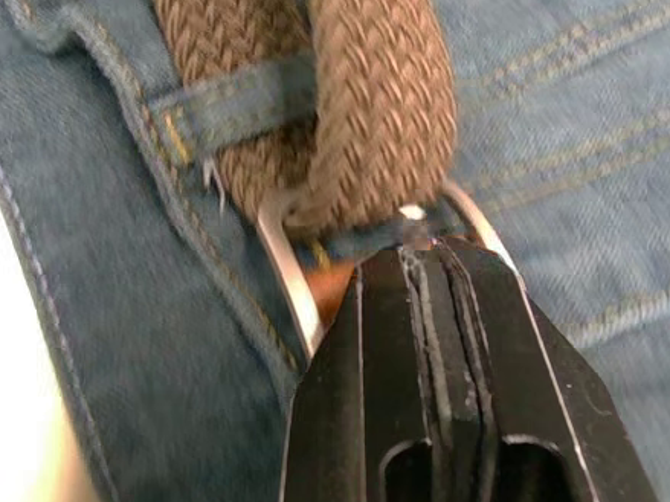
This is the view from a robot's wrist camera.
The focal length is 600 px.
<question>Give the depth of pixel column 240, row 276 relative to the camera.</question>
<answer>Pixel column 240, row 276 sits about 10.5 centimeters away.</answer>
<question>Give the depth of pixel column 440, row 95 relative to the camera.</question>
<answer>Pixel column 440, row 95 sits about 9.2 centimeters away.</answer>
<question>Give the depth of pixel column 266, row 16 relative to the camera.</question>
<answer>Pixel column 266, row 16 sits about 11.0 centimeters away.</answer>
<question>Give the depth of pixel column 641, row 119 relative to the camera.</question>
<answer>Pixel column 641, row 119 sits about 12.5 centimeters away.</answer>
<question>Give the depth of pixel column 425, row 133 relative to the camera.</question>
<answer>Pixel column 425, row 133 sits about 9.0 centimeters away.</answer>
